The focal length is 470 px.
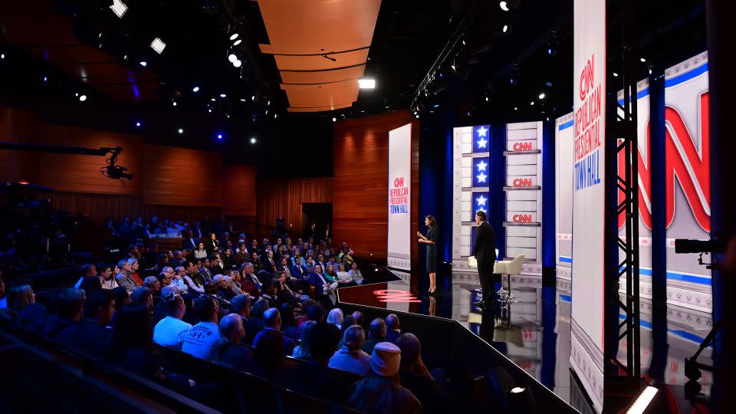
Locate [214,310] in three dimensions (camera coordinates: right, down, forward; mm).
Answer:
(-1170, 791, 3543)

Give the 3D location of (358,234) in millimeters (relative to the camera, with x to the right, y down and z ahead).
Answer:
(-290, 845, 14062)

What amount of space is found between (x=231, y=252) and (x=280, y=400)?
8545 millimetres

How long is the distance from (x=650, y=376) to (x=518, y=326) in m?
1.94

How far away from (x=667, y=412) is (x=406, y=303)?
14.8 feet

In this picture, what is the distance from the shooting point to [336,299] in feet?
28.1

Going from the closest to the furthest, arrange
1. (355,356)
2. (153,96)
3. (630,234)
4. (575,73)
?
(355,356) < (630,234) < (575,73) < (153,96)

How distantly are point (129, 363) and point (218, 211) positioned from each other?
15389mm

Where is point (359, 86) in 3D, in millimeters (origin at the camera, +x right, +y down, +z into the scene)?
(-207, -3099, 11945)

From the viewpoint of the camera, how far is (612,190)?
3150 mm

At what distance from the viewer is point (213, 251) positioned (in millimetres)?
11148

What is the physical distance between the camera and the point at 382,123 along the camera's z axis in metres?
13.6

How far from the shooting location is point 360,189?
1409cm

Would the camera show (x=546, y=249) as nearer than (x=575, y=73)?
No

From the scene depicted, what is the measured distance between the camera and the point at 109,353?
2641 mm

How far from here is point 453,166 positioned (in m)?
11.9

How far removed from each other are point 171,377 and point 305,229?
1534 centimetres

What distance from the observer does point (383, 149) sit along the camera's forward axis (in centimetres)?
1366

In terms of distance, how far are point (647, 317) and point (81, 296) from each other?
6573 mm

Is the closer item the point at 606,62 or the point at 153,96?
the point at 606,62

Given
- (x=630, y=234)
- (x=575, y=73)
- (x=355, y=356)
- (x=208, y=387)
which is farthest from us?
(x=575, y=73)

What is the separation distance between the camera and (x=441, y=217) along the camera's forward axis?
12.0 meters
